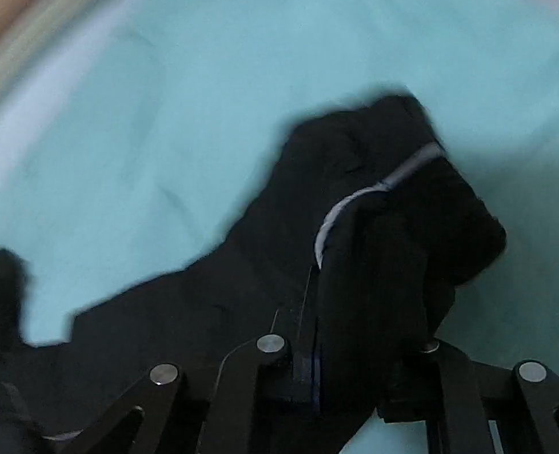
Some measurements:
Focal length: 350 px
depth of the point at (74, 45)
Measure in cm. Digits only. 58.9
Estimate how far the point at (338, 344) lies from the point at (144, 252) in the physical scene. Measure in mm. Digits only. 308
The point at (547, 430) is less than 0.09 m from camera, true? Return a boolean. true
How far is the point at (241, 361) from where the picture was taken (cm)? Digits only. 7.6
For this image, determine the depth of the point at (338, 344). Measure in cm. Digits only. 7.9
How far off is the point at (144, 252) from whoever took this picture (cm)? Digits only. 34.6
